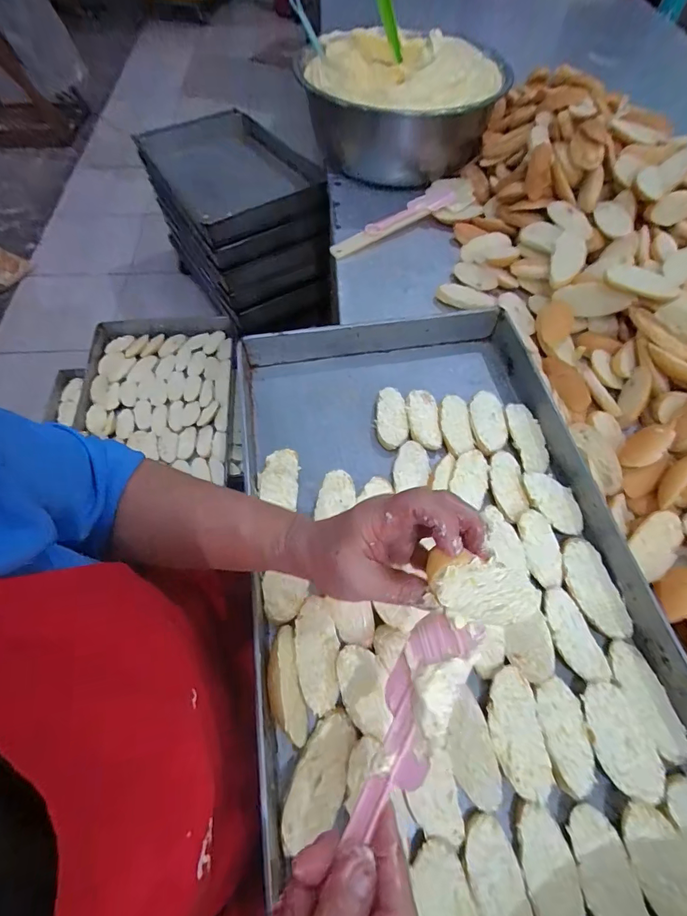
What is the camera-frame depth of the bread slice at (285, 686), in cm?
34.8
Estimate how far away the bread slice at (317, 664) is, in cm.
36.4
